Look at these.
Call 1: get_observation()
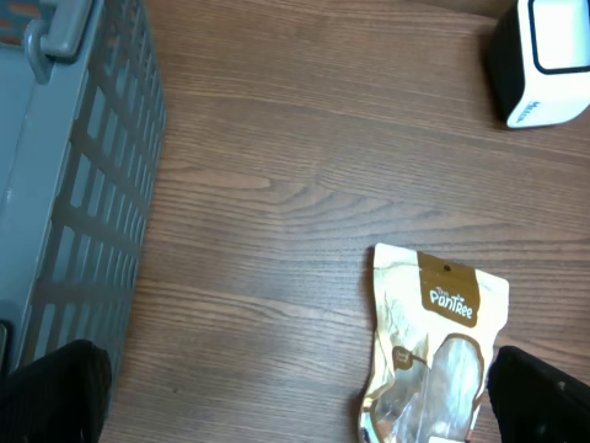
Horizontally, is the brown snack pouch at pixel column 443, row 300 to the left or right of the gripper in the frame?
Right.
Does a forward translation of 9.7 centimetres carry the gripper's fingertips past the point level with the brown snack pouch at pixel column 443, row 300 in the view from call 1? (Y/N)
N.
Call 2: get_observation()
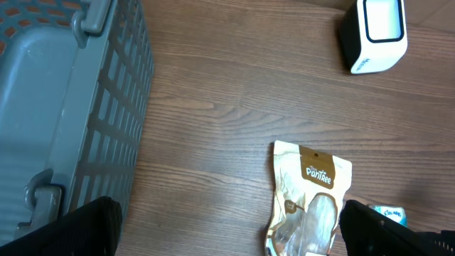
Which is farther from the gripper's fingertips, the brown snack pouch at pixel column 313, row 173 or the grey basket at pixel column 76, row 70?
The brown snack pouch.
